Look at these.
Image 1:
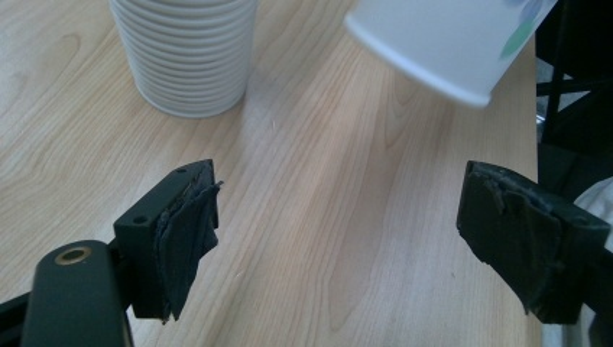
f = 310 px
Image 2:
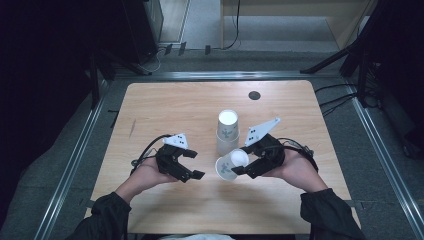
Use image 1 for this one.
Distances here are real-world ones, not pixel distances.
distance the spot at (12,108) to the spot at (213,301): 155 mm
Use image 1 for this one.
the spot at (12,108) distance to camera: 174 mm
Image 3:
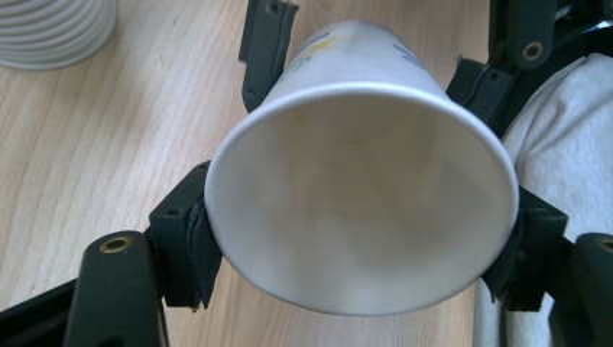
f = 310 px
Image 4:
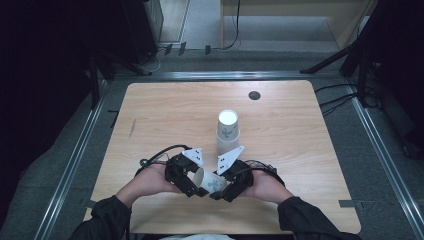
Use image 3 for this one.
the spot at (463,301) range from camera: 180 mm
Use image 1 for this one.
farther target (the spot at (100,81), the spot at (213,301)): the spot at (100,81)
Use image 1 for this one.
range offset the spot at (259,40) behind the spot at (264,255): 71 mm
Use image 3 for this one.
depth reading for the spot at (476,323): 184 mm
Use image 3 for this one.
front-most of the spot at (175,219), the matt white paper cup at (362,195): the spot at (175,219)
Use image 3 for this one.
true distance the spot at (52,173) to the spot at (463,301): 225 mm
